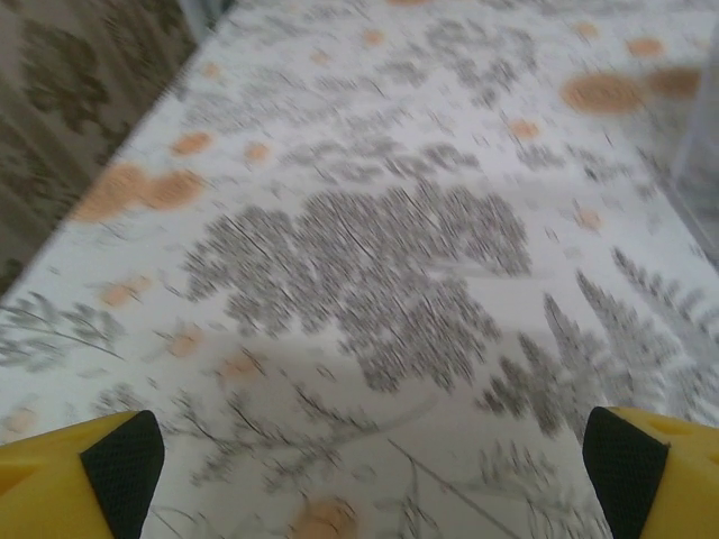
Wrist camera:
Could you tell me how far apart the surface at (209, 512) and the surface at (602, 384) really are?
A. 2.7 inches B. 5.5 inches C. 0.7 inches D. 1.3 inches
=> B
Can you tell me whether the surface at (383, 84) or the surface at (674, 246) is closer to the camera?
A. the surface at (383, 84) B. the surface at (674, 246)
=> B
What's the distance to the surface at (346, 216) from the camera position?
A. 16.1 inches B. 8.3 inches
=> B
